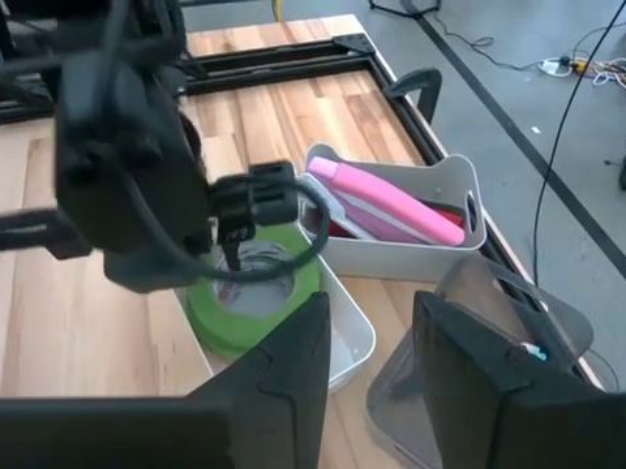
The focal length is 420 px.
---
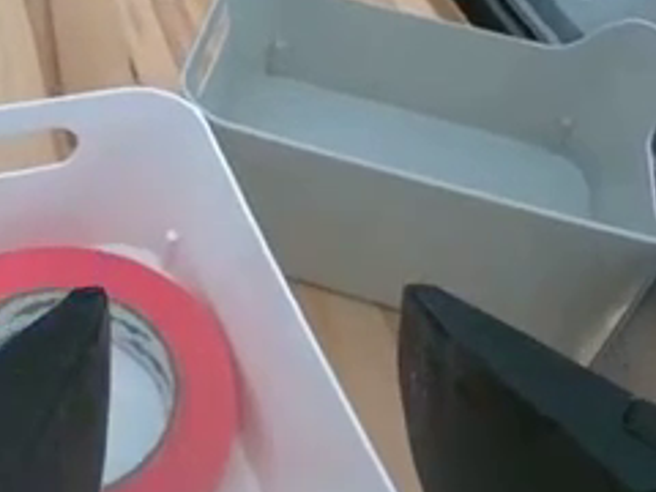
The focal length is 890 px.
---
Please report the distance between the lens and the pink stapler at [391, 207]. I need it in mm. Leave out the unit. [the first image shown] 421
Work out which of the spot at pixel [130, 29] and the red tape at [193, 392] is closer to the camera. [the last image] red tape at [193, 392]
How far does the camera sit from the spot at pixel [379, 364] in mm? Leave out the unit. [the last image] 358
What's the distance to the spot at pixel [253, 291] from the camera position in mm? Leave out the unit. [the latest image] 286
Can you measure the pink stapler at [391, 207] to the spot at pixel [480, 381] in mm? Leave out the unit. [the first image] 362
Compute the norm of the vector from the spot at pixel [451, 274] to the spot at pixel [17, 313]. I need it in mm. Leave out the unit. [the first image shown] 454
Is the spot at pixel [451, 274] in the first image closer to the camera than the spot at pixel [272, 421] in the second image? No.
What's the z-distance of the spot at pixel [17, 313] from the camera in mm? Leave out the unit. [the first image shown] 458
